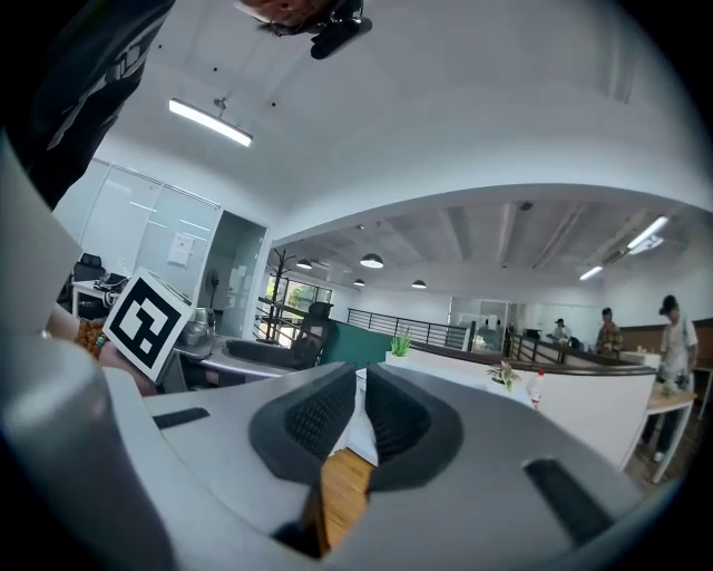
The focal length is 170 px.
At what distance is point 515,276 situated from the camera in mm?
4444

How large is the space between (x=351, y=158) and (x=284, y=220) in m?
1.723

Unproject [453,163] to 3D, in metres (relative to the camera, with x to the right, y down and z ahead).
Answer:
(0.797, -1.009, 1.146)

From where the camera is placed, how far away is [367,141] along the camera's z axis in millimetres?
2008

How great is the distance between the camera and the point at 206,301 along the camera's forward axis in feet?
12.478

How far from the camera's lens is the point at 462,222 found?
3730mm

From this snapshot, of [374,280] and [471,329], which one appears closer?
[471,329]

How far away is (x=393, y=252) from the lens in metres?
5.967

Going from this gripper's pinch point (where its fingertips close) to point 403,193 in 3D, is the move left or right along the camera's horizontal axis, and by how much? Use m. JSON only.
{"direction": "right", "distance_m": 0.405}

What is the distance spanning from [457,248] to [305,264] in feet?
16.202

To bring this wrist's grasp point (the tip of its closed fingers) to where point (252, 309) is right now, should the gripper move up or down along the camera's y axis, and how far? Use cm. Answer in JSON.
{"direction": "down", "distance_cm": 44.6}

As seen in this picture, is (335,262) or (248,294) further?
(335,262)

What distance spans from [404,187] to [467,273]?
17.112 feet

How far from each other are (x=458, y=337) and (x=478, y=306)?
1.339 meters

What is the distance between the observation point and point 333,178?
2254 mm

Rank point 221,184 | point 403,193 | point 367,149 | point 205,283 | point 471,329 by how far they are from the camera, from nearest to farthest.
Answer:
point 403,193 < point 367,149 < point 221,184 < point 205,283 < point 471,329

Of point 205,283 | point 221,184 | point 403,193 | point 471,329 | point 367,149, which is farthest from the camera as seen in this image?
point 471,329

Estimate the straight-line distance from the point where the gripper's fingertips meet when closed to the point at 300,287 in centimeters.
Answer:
626.0

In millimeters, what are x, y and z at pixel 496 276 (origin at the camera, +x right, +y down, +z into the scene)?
(4625, -214, 4808)

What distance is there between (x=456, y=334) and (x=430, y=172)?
18.984 ft

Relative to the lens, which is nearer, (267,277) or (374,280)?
(267,277)

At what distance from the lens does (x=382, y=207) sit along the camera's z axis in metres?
1.543

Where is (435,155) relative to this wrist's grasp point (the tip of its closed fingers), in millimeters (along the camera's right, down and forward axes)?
(709, -1239, 1176)

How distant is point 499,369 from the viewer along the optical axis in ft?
0.961

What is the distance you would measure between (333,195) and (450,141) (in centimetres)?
153.2

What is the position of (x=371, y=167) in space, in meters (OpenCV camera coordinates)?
(0.138, -1.366, 1.784)

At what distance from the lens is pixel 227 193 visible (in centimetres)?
237.9
